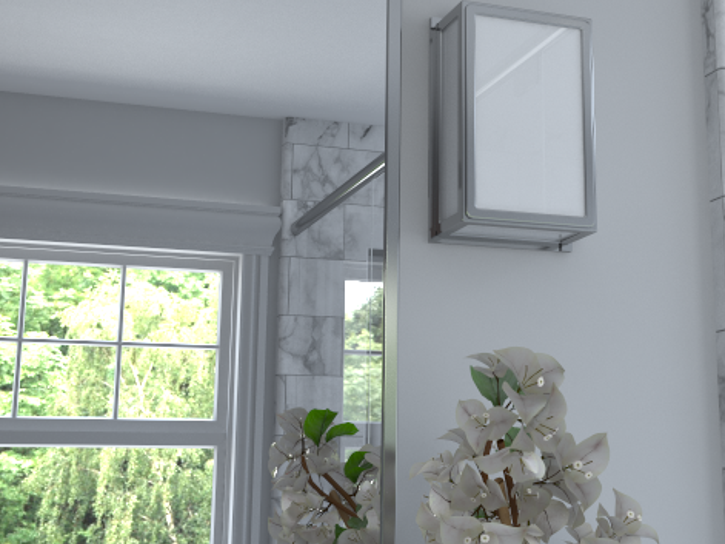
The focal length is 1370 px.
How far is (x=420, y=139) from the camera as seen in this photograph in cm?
155

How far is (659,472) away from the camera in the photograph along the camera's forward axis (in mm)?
1572

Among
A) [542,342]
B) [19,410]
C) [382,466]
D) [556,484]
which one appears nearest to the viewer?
[556,484]

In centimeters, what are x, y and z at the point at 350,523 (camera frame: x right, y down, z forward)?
(-1, 26, 143)

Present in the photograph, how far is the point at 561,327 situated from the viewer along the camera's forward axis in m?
1.57

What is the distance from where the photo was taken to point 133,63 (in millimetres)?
1443

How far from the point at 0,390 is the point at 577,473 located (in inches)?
22.0

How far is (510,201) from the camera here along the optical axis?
4.84ft

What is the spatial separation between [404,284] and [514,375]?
0.43 metres

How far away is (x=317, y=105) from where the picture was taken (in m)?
1.49

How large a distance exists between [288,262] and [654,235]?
0.46m

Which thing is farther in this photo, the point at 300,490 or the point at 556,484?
the point at 300,490

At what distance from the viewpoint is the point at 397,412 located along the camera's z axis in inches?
58.8

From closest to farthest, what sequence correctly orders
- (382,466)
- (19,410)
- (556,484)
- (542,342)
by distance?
(556,484), (19,410), (382,466), (542,342)

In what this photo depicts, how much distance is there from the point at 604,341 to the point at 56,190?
2.07 ft

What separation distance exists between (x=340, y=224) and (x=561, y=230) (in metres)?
0.24

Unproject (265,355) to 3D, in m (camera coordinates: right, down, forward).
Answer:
(-0.10, 0.08, 1.43)

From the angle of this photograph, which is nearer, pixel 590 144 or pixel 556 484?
pixel 556 484

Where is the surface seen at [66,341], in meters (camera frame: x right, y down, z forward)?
(-0.28, 0.07, 1.38)

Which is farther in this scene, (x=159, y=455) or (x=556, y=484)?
(x=159, y=455)

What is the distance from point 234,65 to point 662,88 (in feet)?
1.77

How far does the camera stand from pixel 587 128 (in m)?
1.51

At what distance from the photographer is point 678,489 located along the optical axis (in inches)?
62.1
